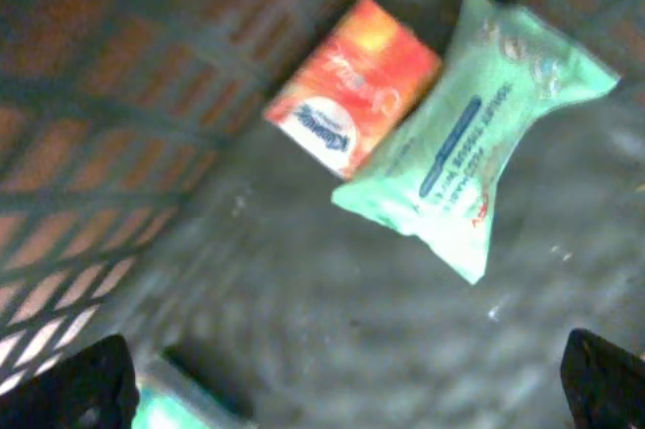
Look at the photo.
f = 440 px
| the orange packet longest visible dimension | 7.6 centimetres |
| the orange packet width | 5.3 centimetres |
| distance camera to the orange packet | 21.3 centimetres |
